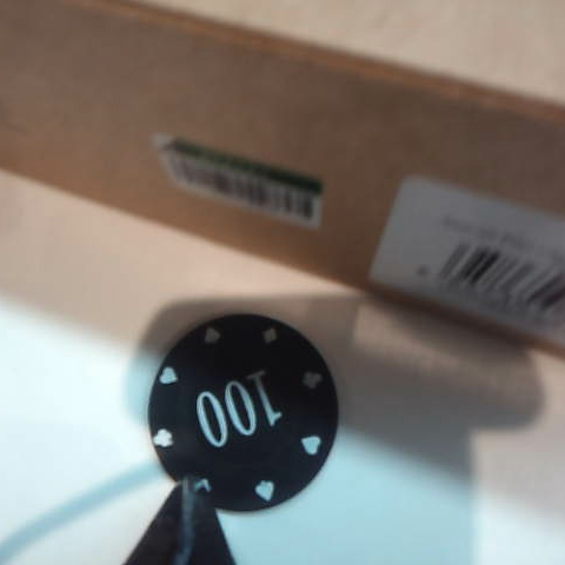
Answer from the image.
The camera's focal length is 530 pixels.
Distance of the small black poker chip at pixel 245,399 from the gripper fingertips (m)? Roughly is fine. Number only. 0.02
